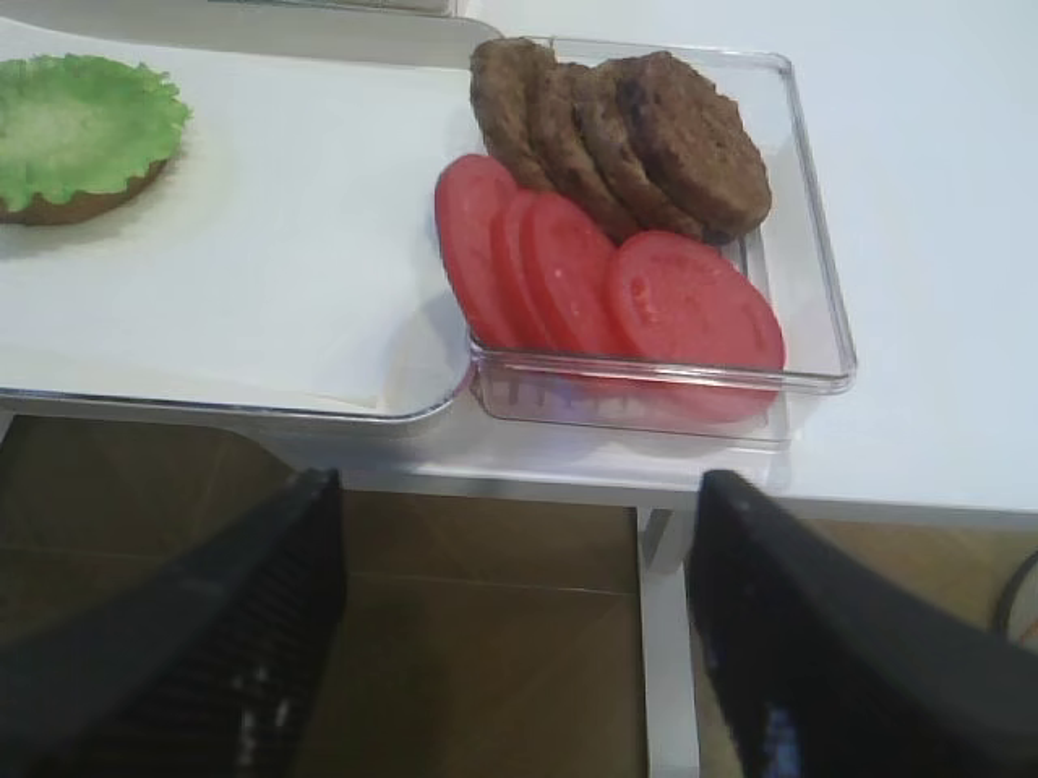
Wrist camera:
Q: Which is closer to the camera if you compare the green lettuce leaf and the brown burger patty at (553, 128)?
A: the brown burger patty
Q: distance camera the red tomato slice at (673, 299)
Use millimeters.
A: approx. 313 mm
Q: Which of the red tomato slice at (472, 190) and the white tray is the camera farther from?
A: the white tray
